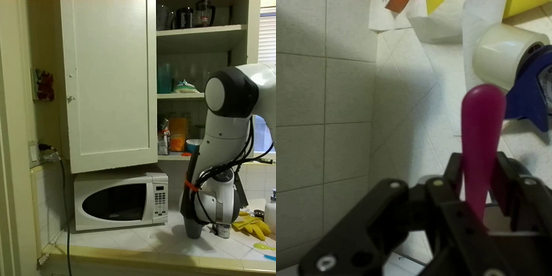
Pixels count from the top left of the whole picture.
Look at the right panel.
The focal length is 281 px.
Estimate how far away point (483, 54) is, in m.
0.273
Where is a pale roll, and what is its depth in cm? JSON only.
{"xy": [496, 56], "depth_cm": 26.3}
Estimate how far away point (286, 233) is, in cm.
47.9
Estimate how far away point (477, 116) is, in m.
0.139
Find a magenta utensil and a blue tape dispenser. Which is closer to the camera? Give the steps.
Magenta utensil: at (484, 115), depth ≈ 13.9 cm
Blue tape dispenser: at (529, 95), depth ≈ 23.7 cm
Depths: 13.9 < 23.7
Closer to the camera: magenta utensil
